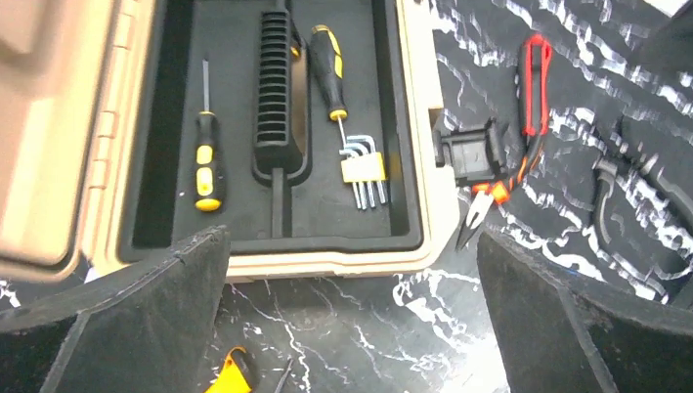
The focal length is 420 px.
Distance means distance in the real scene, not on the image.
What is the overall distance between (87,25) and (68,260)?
181mm

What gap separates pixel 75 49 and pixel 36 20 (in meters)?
0.032

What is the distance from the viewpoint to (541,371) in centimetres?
9.9

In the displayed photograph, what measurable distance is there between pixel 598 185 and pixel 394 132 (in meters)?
0.293

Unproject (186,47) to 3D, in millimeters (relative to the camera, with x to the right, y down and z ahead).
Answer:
(-145, -136, 383)

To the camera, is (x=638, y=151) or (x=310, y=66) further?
(x=638, y=151)

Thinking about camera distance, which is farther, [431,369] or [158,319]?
[431,369]

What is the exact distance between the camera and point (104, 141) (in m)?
0.304

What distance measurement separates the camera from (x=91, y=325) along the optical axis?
0.247 ft

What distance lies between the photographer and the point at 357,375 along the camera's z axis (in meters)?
0.415

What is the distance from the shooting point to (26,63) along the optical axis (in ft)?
0.933

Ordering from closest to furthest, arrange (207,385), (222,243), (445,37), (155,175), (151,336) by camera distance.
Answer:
(151,336), (222,243), (155,175), (207,385), (445,37)

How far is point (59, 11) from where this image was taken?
30.8 centimetres

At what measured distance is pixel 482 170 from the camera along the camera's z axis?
33.8cm

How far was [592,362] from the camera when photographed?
7.8cm

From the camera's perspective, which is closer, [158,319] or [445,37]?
[158,319]

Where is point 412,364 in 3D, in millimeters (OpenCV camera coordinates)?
(66, 165, 417)

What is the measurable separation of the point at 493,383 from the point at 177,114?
0.385 m

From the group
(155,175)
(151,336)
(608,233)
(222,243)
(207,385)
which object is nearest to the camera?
(151,336)

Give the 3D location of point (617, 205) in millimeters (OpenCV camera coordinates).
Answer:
(306, 10, 465)

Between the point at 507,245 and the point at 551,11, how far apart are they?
558 millimetres

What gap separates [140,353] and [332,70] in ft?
0.995

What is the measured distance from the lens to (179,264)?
0.364ft
